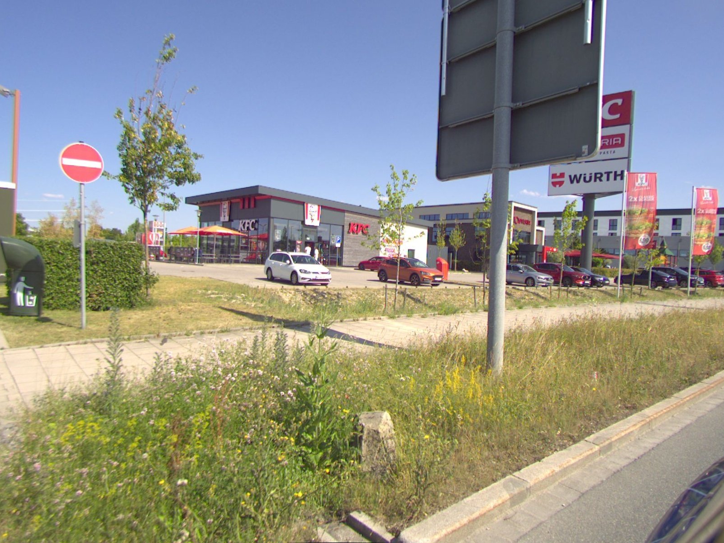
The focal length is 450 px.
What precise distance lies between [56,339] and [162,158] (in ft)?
18.0

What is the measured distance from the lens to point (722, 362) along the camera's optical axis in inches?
273

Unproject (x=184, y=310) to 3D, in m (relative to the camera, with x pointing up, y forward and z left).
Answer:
(-0.82, 9.63, 3.88)

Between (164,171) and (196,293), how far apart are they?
141 inches

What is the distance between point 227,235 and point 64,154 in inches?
1361

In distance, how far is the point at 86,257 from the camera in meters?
9.26

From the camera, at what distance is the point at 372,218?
1885 inches

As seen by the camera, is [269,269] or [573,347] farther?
[269,269]

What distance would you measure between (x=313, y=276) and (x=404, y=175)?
6.31 m

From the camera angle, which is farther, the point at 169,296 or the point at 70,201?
the point at 70,201

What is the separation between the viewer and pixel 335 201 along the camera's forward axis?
143 feet

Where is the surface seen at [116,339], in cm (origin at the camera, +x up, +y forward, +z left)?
(-97, 652, 365)

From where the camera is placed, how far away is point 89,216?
7601 centimetres

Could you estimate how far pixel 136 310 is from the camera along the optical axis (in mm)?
9358

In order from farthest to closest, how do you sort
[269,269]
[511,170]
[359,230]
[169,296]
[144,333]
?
[359,230] > [269,269] > [169,296] > [144,333] > [511,170]

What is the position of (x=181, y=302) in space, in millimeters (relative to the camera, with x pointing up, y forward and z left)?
(-747, 10801, 4424)

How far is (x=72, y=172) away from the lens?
6.70m

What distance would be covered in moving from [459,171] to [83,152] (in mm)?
5865

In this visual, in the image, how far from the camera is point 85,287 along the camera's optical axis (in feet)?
30.7

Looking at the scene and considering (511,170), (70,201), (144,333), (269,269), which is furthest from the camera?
(70,201)

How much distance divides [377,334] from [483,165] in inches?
130

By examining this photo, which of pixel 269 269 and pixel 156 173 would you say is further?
pixel 269 269

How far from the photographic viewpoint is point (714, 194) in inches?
1119
